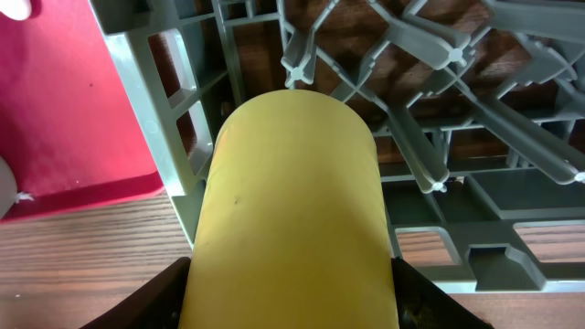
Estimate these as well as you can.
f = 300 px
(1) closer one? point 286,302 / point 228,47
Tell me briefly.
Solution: Going with point 286,302.
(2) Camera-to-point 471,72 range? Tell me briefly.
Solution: Roughly 0.186 meters.
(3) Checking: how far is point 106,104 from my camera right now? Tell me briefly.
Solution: I'd estimate 0.218 meters.
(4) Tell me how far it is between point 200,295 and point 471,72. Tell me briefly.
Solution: ~0.199 meters
